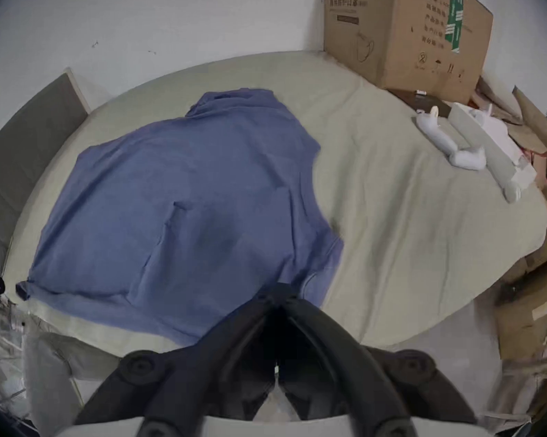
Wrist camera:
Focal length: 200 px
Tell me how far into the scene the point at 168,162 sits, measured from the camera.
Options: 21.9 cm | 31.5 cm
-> 31.5 cm
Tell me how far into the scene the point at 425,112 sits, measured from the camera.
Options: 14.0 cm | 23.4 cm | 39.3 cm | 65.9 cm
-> 39.3 cm
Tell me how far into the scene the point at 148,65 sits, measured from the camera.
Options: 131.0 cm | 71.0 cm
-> 71.0 cm
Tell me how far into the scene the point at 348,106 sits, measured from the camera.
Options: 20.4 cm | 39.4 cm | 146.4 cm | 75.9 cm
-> 39.4 cm
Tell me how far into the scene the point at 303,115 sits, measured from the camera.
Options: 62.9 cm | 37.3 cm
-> 37.3 cm
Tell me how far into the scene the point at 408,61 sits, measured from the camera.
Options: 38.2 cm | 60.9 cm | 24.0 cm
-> 38.2 cm
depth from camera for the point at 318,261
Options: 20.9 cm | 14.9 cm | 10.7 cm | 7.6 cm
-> 20.9 cm
